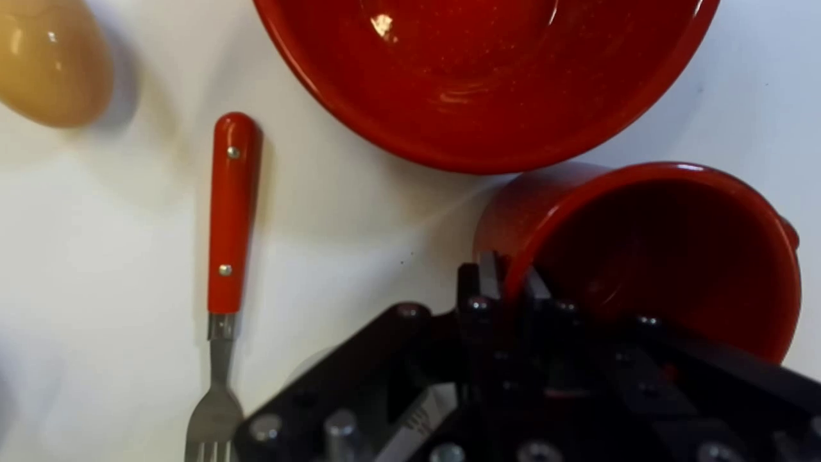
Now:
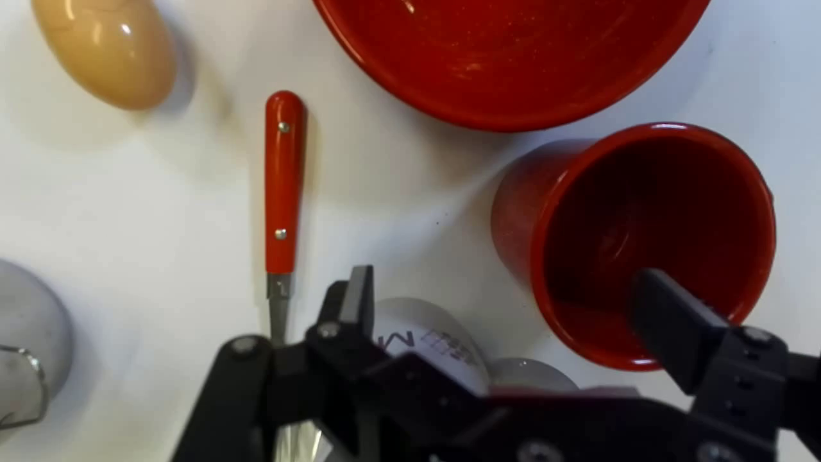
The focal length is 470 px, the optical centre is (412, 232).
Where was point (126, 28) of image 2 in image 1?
[52, 36]
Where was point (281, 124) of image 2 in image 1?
[230, 149]
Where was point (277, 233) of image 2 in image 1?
[221, 269]
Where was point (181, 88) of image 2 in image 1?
[122, 104]
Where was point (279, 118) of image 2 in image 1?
[229, 142]
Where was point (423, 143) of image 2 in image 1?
[389, 175]
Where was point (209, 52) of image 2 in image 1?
[155, 65]
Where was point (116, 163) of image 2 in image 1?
[43, 183]
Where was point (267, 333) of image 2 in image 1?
[209, 379]
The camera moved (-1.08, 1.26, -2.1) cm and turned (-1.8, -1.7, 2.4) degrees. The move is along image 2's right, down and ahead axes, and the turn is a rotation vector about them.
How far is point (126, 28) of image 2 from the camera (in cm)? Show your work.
Match in image 1: (52, 36)
Lens distortion: small
Corrected for the turn = (52, 36) rotated by (1.8, 1.7, -2.4) degrees = (61, 38)
Parallax in x = 61 - 126 = -65 px
Pixels from centre = 61 - 412 = -351 px
Depth = (focal length * move right - pixels from centre * move ahead) / parallax = (470 * (-1.08) - (-351) * (-2.1)) / (-65) = (-507.6 - 737.1) / (-65) = -1244.7 / (-65) = 19.1 cm
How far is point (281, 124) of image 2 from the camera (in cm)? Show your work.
Match in image 1: (230, 149)
Lens distortion: small
Corrected for the turn = (230, 149) rotated by (1.8, 1.7, -2.4) degrees = (241, 142)
Parallax in x = 241 - 281 = -40 px
Pixels from centre = 241 - 412 = -171 px
Depth = (focal length * move right - pixels from centre * move ahead) / parallax = (470 * (-1.08) - (-171) * (-2.1)) / (-40) = (-507.6 - 359.1) / (-40) = -866.7 / (-40) = 21.7 cm
